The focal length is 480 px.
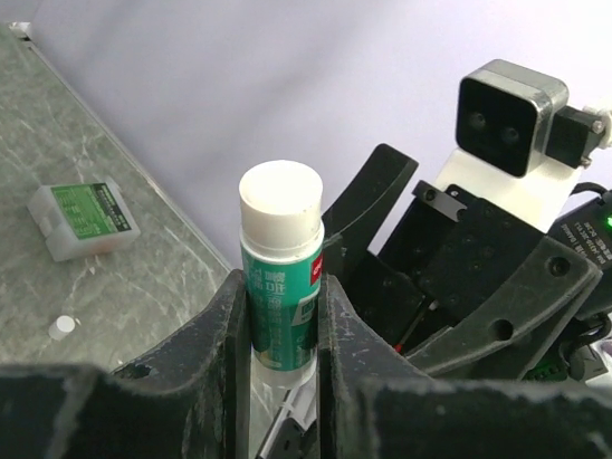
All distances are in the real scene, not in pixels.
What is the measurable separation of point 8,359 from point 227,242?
1.339 feet

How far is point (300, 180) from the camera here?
10.2 cm

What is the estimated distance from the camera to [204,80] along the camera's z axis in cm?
73.6

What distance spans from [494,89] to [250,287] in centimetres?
15.0

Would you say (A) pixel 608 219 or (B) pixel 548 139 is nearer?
(B) pixel 548 139

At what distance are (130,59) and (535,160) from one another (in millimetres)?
707

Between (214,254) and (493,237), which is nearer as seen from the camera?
(493,237)

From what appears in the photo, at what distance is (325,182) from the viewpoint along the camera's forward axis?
2.434 feet

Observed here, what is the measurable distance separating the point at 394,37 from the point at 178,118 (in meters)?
0.361

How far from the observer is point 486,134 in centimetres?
22.0

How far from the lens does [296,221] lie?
98 millimetres

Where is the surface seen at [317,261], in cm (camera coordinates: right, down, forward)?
(0.3, 0.7, 11.2)

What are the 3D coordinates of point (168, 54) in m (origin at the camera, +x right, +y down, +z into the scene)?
(-0.211, -0.269, 0.737)

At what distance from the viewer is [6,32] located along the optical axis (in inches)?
28.44

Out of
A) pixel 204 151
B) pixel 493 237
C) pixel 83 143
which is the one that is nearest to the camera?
pixel 493 237

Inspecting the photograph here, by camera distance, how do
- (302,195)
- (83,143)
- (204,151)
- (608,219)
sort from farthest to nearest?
(204,151) > (83,143) > (608,219) > (302,195)

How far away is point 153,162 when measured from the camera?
0.820m

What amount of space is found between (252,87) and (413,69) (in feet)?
0.774

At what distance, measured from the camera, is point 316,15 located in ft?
2.132

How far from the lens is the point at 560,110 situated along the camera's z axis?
0.203 m

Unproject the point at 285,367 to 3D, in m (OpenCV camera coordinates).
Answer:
(-0.006, 0.038, 0.132)

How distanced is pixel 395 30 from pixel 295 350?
0.593 m

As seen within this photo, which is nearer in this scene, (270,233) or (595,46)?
(270,233)
